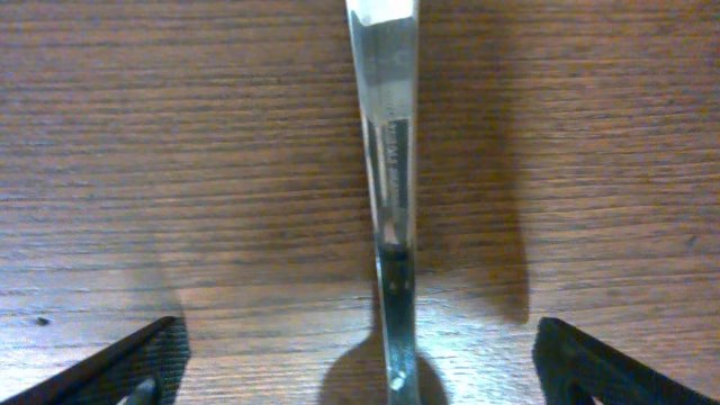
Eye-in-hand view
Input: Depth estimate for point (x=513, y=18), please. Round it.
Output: roughly 0.09 m
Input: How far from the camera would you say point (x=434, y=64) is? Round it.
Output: roughly 0.09 m
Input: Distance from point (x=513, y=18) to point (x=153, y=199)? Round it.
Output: roughly 0.10 m
